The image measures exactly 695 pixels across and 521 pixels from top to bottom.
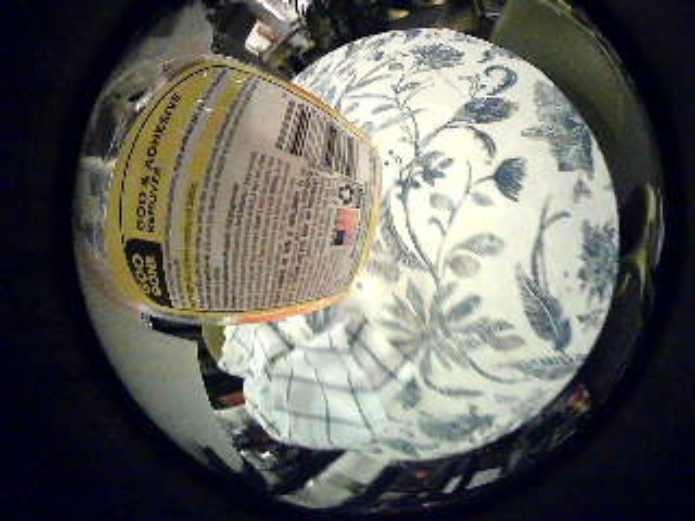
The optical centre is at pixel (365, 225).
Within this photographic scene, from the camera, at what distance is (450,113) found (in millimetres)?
138

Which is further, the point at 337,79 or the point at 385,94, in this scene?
the point at 337,79

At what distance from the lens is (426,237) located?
0.446ft

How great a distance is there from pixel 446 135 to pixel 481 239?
10.1 cm

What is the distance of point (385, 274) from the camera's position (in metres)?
0.148

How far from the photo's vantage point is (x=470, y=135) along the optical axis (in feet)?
0.417

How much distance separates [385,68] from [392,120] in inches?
4.59

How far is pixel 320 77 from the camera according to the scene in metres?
0.283

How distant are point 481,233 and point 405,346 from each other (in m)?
0.122

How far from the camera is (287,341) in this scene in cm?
20.0

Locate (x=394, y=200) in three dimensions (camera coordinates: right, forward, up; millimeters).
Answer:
(23, 156, 16)

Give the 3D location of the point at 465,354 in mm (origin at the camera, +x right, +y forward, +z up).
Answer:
(83, 99, -118)

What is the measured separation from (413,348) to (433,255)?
0.090 metres

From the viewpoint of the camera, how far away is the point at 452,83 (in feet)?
0.457

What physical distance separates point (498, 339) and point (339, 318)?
158mm

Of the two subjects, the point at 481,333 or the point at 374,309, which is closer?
the point at 481,333

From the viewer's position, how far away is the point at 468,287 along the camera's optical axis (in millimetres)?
112

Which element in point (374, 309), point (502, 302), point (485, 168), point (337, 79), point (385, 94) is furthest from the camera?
point (337, 79)

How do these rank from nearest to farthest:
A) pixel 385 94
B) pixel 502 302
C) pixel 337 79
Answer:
1. pixel 502 302
2. pixel 385 94
3. pixel 337 79

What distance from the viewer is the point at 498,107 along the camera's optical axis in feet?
0.372

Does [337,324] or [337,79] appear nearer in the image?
[337,324]

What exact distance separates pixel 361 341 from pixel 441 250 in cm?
12.2

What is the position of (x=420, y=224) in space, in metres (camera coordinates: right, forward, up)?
(0.044, 0.140, -0.006)
